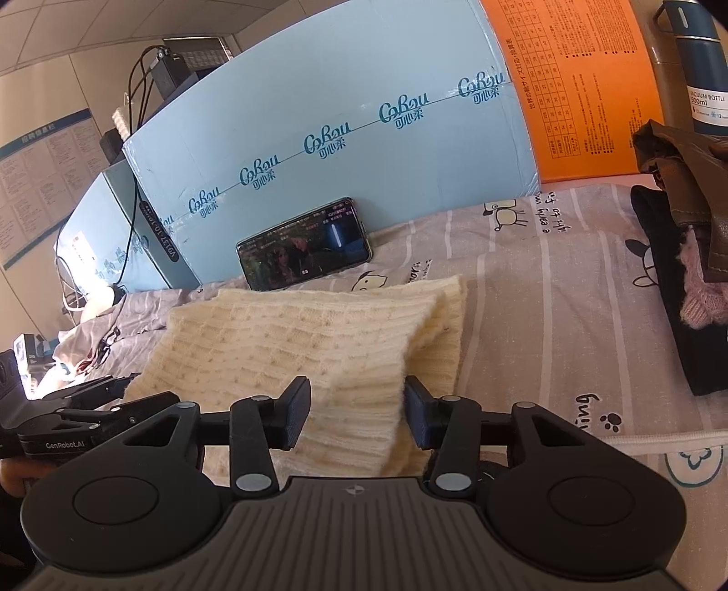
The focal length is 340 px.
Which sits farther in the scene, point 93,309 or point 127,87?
point 127,87

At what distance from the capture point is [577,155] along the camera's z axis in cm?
32.2

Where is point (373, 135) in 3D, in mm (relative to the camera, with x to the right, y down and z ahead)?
(22, -174, 323)

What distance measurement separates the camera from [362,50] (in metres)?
0.273

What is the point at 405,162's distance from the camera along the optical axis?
33.6 cm

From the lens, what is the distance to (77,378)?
1.538ft

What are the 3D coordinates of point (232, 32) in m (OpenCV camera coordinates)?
(-1.532, -3.439, 3.084)

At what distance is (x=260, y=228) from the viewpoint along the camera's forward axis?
0.397m

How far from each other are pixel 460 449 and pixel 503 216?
299mm

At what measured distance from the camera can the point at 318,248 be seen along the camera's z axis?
0.382m

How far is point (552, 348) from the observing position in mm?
164

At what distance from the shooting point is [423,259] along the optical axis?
1.063ft

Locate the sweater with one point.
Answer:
(291,332)

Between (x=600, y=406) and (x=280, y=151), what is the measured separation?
36.5 cm

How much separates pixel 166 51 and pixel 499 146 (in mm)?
479

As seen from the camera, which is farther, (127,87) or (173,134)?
(127,87)

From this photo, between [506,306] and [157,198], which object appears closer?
[506,306]

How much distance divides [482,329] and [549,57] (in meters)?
0.339
